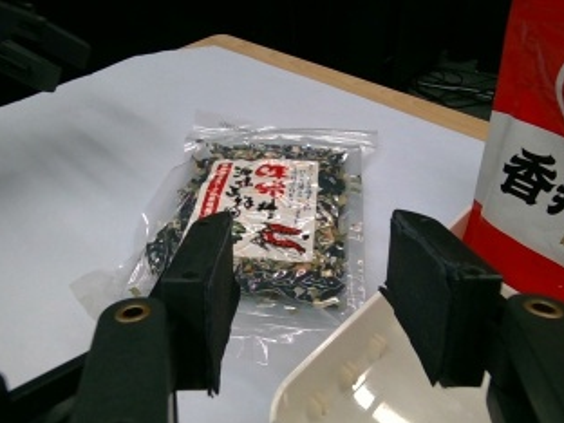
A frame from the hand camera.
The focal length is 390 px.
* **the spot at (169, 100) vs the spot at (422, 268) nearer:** the spot at (422, 268)
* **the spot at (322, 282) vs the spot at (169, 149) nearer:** the spot at (322, 282)
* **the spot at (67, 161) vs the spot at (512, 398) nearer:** the spot at (512, 398)
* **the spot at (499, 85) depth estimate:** 21.2 cm
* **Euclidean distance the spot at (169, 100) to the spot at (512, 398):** 50.2 cm
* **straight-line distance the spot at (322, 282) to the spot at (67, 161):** 30.7 cm
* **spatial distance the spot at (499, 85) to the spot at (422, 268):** 17.6 cm
